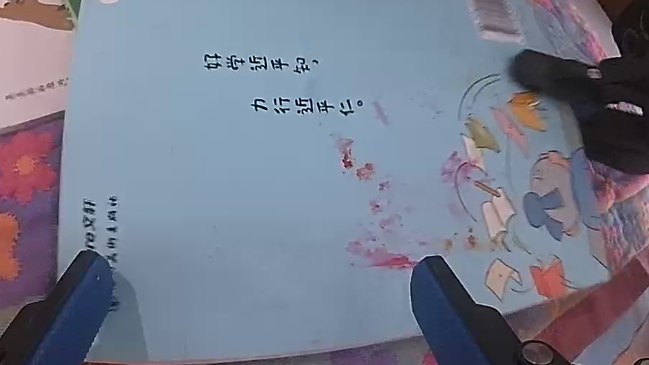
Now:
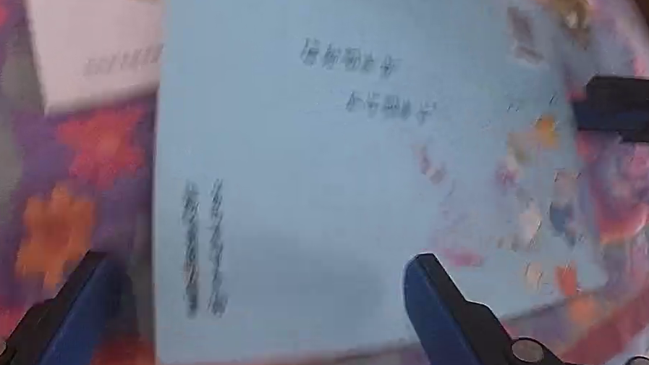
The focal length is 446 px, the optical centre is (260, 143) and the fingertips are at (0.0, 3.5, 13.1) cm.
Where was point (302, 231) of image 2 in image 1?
[208, 233]
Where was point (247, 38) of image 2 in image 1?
[151, 61]
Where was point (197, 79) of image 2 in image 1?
[103, 101]
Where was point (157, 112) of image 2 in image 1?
[63, 136]
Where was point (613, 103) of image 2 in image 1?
[551, 82]
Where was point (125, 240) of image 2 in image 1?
[41, 249]
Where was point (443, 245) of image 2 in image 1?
[372, 245]
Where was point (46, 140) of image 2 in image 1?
out of view
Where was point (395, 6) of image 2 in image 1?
[305, 14]
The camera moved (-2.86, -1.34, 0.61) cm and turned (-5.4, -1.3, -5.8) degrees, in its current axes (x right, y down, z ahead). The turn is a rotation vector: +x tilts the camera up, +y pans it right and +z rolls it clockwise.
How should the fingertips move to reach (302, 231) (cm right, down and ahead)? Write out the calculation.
Match in image 1: (208, 233)
Lens distortion: small
With the camera's turn undone = (208, 233) rotated by (5.4, 1.3, 5.8) degrees = (212, 185)
Shift in x = 212 - 302 = -90 px
Pixels from centre = 212 - 260 = -48 px
Depth = (focal length × move right - pixels from centre × move ahead) / shift = (446 × (-2.86) - (-48) × 0.61) / (-90) = (-1275.56 - (-29.28)) / (-90) = -1246.28 / (-90) = 13.8 cm
Right of the camera = (x - centre x) × depth / focal length = (302 - 260) × 13.8 / 446 = 1.3 cm
Down from the camera = (y - centre y) × depth / focal length = (231 - 143) × 13.8 / 446 = 2.7 cm
Offset = (right, down, depth) - fingertips = (1.3, 2.7, 13.8) - (0.0, 3.5, 13.1) = (1.3, -0.8, 0.7) cm
Between the fingers? maybe
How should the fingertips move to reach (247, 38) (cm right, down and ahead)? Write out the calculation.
Match in image 1: (151, 61)
Lens distortion: small
With the camera's turn undone = (151, 61) rotated by (5.4, 1.3, 5.8) degrees = (170, 7)
Shift in x = 170 - 247 = -77 px
Pixels from centre = 170 - 260 = -90 px
Depth = (focal length × move right - pixels from centre × move ahead) / shift = (446 × (-2.86) - (-90) × 0.61) / (-77) = (-1275.56 - (-54.9)) / (-77) = -1220.66 / (-77) = 15.9 cm
Right of the camera = (x - centre x) × depth / focal length = (247 - 260) × 15.9 / 446 = -0.5 cm
Down from the camera = (y - centre y) × depth / focal length = (38 - 143) × 15.9 / 446 = -3.7 cm
Offset = (right, down, depth) - fingertips = (-0.5, -3.7, 15.9) - (0.0, 3.5, 13.1) = (-0.5, -7.2, 2.8) cm
Between the fingers? no
